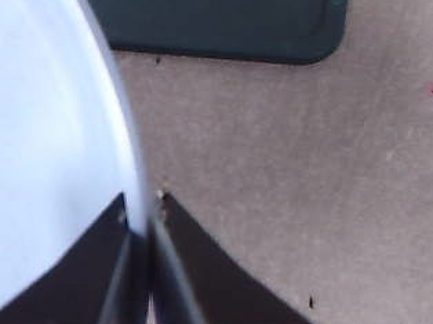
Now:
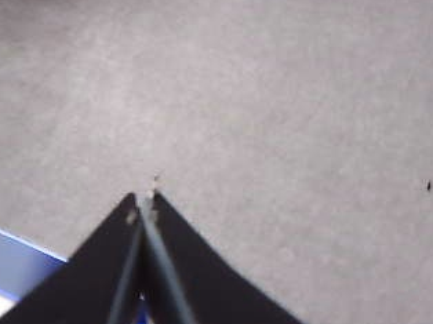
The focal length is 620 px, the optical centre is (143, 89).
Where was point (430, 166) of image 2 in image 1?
[309, 277]
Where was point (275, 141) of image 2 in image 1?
hidden
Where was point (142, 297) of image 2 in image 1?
on the gripper
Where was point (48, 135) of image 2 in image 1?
out of view
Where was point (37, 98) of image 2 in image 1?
out of view
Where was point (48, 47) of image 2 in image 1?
out of view
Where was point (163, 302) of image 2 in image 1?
on the gripper
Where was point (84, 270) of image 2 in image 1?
on the gripper
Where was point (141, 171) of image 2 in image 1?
out of view
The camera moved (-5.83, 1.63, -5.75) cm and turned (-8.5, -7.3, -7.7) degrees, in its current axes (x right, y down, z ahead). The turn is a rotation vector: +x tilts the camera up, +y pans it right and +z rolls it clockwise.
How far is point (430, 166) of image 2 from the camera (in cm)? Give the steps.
Match in image 1: (309, 277)
Lens distortion: small
Corrected for the turn = (309, 277) rotated by (8.5, 7.3, 7.7) degrees = (368, 211)
Shift in x = 368 - 430 = -62 px
Pixels from centre = 368 - 143 = 225 px
Depth = (focal length * move right - pixels from centre * move ahead) / shift = (620 * (-5.83) - 225 * (-5.75)) / (-62) = (-3614.6 - (-1293.75)) / (-62) = -2320.85 / (-62) = 37.4 cm
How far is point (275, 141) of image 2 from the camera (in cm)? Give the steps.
Match in image 1: hidden, so can't triangulate
Depth by eye ~ 41.2 cm
